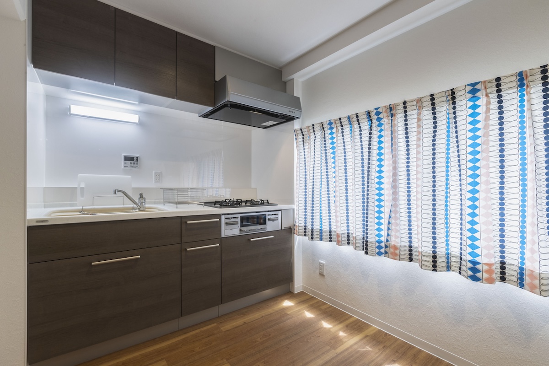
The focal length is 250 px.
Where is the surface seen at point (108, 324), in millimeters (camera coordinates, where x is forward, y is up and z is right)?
(1572, -892, -1045)

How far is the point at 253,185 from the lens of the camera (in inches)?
118

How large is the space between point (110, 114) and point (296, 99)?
166cm

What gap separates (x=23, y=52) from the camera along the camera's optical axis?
1324 mm

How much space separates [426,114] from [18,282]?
2.57 m

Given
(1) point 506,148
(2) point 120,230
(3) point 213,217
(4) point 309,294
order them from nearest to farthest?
(1) point 506,148
(2) point 120,230
(3) point 213,217
(4) point 309,294

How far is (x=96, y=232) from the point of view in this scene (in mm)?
1523

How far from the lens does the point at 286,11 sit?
1.86m

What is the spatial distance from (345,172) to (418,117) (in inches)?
27.7

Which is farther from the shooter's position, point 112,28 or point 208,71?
point 208,71

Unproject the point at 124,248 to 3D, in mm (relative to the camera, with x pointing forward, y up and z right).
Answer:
(1618, -423, -974)

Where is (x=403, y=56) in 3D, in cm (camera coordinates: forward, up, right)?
(186, 95, 96)

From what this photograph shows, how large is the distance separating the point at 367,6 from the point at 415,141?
1.03 meters

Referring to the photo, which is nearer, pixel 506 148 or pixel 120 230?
pixel 506 148

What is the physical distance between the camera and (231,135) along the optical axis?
2.84 m

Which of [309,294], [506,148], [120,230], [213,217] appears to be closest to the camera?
[506,148]

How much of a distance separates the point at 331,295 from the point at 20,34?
9.33 ft

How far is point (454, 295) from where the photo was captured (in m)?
1.56

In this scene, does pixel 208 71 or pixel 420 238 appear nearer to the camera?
pixel 420 238

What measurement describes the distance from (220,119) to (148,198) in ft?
3.45

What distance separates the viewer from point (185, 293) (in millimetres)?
1854

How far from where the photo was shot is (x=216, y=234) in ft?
6.63

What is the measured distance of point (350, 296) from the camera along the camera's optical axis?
2.20 m
